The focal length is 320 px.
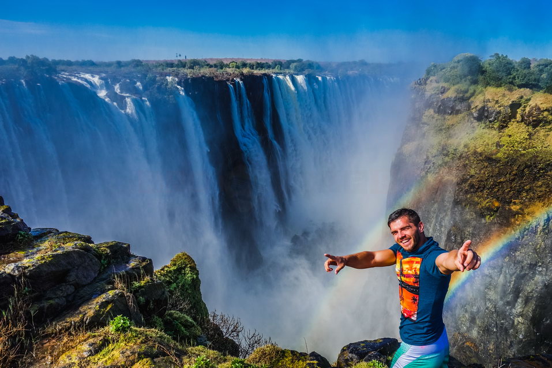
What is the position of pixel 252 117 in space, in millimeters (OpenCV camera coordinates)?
(-1826, -5272, 24953)

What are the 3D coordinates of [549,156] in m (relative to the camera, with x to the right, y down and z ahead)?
(10.56, -1.06, 12.15)

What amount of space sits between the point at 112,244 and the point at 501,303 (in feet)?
44.9

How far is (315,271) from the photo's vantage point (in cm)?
2389

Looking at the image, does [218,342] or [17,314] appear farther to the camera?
[218,342]

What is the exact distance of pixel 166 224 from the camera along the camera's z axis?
20344mm

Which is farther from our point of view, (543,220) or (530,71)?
(530,71)

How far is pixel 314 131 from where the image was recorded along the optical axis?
31203mm

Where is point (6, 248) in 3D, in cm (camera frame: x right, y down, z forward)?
(-458, 110, 536)

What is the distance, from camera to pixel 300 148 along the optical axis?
29766mm

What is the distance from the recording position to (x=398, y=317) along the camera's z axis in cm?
1786

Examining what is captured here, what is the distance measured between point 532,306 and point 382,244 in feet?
32.0

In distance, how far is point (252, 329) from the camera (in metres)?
18.7

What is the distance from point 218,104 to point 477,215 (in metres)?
17.1

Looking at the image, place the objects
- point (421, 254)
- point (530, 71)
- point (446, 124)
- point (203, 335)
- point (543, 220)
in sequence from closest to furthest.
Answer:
1. point (421, 254)
2. point (203, 335)
3. point (543, 220)
4. point (530, 71)
5. point (446, 124)

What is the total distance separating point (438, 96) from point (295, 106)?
43.6ft

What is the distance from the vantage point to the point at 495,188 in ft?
43.0

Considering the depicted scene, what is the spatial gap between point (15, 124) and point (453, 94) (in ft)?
70.7

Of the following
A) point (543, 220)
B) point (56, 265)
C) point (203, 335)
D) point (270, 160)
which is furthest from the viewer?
point (270, 160)

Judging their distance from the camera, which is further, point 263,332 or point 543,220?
point 263,332

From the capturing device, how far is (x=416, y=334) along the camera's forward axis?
3.04 metres

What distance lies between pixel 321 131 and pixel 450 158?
17.2 meters

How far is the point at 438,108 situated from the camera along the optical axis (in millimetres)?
17484
